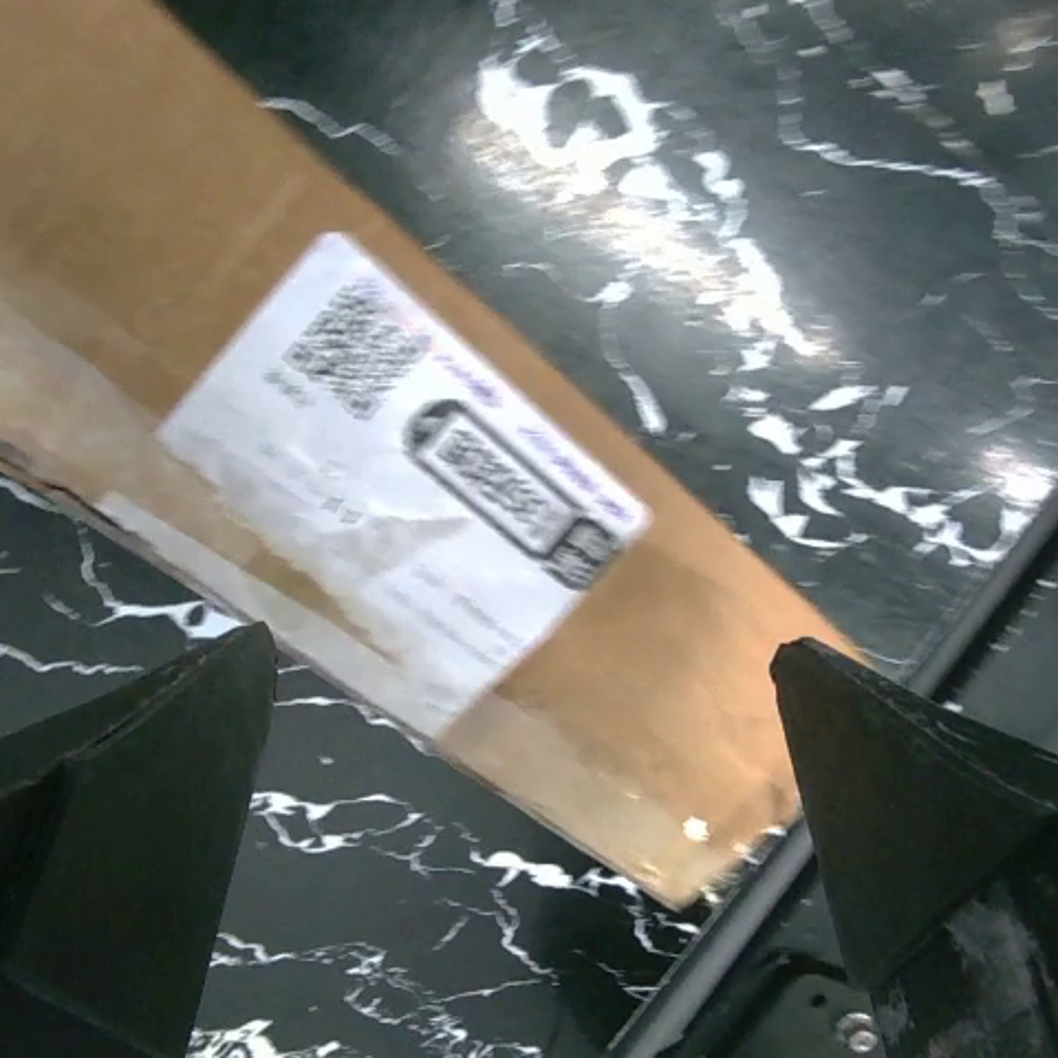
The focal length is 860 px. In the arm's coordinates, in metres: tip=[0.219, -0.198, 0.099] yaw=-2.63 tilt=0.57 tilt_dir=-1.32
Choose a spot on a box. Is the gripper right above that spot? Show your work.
Box: at (93, 254)
Going straight down, the gripper lands at: (518, 616)
Gap right in the picture ≈ -0.066 m
Gap up in the picture ≈ 0.064 m
Picture right, in the arm's axes = (cos(yaw), sin(yaw)) = (cos(-2.63), sin(-2.63)) = (-0.872, -0.490)
Picture up, in the arm's axes = (-sin(yaw), cos(yaw)) = (0.490, -0.872)
Move = gap right × picture right + gap up × picture up = -0.066 × (-0.872, -0.490) + 0.064 × (0.490, -0.872) = (0.089, -0.023) m
Goal = tip + move = (0.219, -0.198) + (0.089, -0.023) = (0.308, -0.221) m
Length of the move = √(0.089² + (-0.023)²) = 0.092 m
Lined up (within 0.02 m)? 0.092 ≥ 0.02, so no
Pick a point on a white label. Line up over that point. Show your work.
White label: at (378, 452)
Going straight down, the gripper lands at: (518, 616)
Gap right in the picture ≈ -0.024 m
Gap up in the picture ≈ 0.032 m
Picture right, in the arm's axes = (cos(yaw), sin(yaw)) = (cos(-2.63), sin(-2.63)) = (-0.872, -0.490)
Picture up, in the arm's axes = (-sin(yaw), cos(yaw)) = (0.490, -0.872)
Move = gap right × picture right + gap up × picture up = -0.024 × (-0.872, -0.490) + 0.032 × (0.490, -0.872) = (0.037, -0.016) m
Goal = tip + move = (0.219, -0.198) + (0.037, -0.016) = (0.256, -0.214) m
Length of the move = √(0.037² + (-0.016)²) = 0.040 m
Already lined up (within 0.02 m)? 0.040 ≥ 0.02, so no
